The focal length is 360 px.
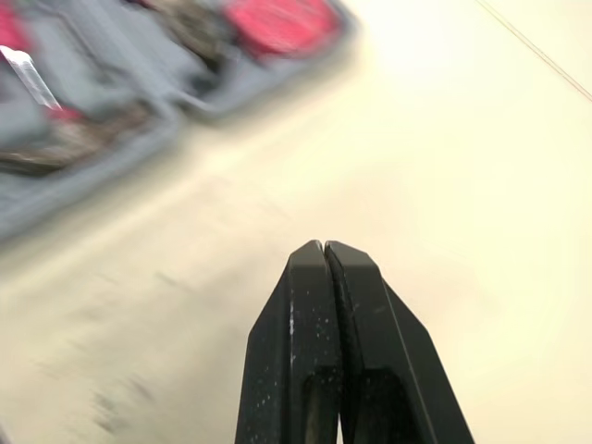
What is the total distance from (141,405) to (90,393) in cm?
2.4

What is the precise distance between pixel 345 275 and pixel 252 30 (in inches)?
7.45

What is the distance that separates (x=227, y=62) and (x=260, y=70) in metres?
0.020

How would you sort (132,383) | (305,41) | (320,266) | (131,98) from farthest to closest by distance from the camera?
(305,41)
(131,98)
(132,383)
(320,266)

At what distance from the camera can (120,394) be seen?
16.0cm

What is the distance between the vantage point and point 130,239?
18.1cm

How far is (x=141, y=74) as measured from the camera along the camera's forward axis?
0.641ft

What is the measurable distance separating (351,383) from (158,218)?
15.2cm

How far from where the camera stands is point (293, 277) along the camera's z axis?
72 millimetres

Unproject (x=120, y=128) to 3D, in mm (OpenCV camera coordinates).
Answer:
(-91, -50, 186)

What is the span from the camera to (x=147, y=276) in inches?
6.95

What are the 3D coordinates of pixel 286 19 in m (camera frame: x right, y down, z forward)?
(-0.006, -0.124, 0.218)

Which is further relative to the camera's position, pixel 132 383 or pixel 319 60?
pixel 319 60

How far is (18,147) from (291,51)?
0.151 meters

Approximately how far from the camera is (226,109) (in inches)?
7.70

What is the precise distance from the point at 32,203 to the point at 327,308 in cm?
17.4

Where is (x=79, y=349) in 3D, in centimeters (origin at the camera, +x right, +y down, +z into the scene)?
(-9.9, 5.7, 16.4)

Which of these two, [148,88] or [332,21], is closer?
[148,88]

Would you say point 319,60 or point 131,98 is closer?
point 131,98

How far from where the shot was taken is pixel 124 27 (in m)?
0.204

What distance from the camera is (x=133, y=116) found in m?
0.188

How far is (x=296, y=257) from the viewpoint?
0.265ft

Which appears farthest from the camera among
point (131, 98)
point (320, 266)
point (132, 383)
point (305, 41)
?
point (305, 41)
